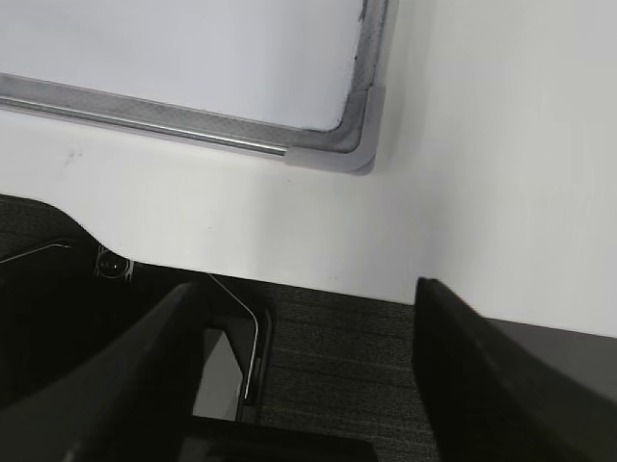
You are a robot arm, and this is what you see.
- is pixel (533, 165) behind pixel (424, 323) depth-wise
True or false?
= true
